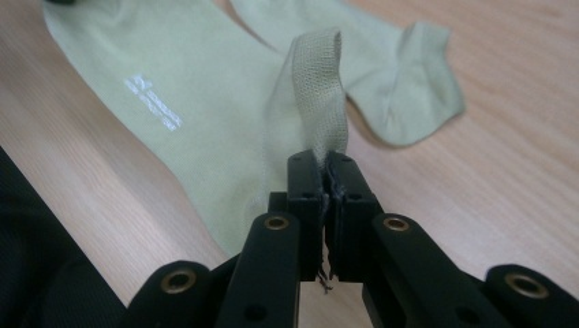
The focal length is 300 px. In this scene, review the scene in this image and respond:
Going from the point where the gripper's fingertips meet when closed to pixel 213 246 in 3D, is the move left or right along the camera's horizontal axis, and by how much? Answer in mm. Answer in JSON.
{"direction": "left", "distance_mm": 52}

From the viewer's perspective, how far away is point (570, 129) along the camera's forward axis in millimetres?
193

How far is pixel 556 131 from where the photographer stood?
192 mm

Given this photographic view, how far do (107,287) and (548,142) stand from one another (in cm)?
28.1

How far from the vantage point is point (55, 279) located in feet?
0.545

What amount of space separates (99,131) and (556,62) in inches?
12.67

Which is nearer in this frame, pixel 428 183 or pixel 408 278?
pixel 408 278

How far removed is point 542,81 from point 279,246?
9.49 inches

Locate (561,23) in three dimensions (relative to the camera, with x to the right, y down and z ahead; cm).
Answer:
(20.5, -10.5, 22.3)

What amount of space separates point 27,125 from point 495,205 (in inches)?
11.94

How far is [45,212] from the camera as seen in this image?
180 millimetres

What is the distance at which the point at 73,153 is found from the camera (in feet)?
0.624

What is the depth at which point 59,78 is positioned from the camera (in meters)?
0.211

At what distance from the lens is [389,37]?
21.9 centimetres

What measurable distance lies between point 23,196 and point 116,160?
0.194 feet

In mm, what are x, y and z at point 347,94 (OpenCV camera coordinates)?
(40, -47, 202)

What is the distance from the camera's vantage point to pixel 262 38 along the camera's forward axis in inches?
8.50

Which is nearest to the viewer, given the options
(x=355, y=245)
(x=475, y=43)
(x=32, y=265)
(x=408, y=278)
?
(x=408, y=278)

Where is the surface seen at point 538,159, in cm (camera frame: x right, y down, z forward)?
(15.8, -0.3, 18.6)

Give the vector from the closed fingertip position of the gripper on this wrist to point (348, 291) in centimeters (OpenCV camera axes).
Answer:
(2.4, 6.3, 4.7)

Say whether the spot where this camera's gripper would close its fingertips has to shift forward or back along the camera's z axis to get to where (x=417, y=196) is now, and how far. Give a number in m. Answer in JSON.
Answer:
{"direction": "forward", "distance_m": 0.066}

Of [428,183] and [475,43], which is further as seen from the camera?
[475,43]

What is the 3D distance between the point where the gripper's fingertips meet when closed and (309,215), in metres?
0.036

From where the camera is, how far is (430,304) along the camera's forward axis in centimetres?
4.8

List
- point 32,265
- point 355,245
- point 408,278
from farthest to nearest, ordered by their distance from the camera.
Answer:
point 32,265, point 355,245, point 408,278

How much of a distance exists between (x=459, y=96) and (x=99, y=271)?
0.250 metres

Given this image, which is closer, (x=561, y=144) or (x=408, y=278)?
(x=408, y=278)
